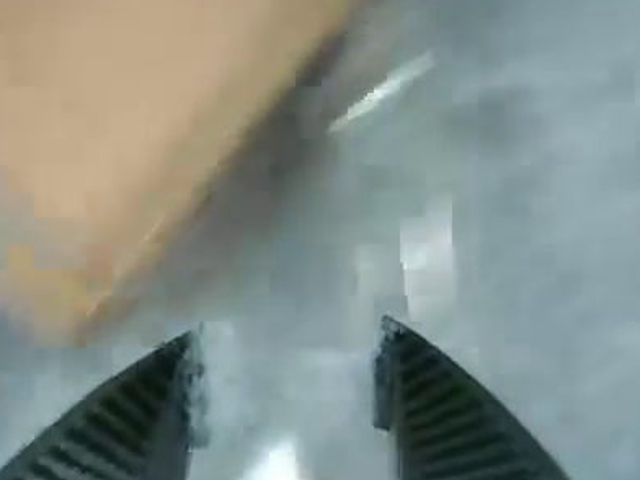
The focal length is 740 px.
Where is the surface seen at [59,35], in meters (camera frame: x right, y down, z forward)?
(-0.084, -0.066, 0.231)

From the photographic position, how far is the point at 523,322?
23.3 cm

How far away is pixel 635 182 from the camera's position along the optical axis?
23.0cm

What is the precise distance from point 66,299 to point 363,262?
98 millimetres

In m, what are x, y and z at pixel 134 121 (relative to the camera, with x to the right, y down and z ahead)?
(-0.059, -0.038, 0.231)

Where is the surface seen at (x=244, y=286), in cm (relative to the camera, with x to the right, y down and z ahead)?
(-2.4, 1.5, 23.4)

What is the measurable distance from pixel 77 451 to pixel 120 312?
0.14m

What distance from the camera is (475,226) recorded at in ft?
0.76

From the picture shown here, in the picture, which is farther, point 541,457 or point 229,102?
point 229,102

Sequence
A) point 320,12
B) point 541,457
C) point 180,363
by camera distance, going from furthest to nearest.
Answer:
point 320,12 > point 180,363 > point 541,457

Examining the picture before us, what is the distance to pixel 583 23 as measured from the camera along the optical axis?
228 mm

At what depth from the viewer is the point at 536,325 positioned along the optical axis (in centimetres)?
23.3

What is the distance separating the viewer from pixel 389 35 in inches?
9.02

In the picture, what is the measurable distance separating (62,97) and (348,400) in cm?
13.4

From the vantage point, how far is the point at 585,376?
0.23 m

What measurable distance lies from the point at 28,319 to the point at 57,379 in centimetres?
2.2

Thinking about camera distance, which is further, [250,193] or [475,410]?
[250,193]

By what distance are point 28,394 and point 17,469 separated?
15.7 centimetres

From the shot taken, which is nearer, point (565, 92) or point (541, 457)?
point (541, 457)

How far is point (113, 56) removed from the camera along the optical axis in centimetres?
23.1

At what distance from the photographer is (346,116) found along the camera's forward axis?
23.1 cm

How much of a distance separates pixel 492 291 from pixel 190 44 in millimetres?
121

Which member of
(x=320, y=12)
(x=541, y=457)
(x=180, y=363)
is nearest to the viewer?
(x=541, y=457)
